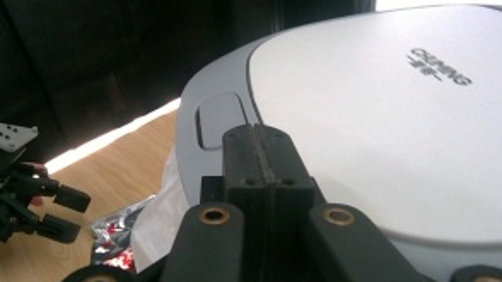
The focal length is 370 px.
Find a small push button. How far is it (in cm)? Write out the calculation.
Pixel: (219, 118)
Opposite edges: (197, 128), (242, 113)
Size in the image = sqrt((242 - 197)^2 + (128 - 113)^2) = 47 px
Real size ≈ 2.1 cm
Distance = focal length * real size / size in the image = 370 * 2.1 / 47 = 16.5 cm
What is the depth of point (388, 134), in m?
0.133
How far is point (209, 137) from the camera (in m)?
0.152
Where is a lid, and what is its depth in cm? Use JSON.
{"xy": [414, 127], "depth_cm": 13.3}
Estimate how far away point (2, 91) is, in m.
1.217
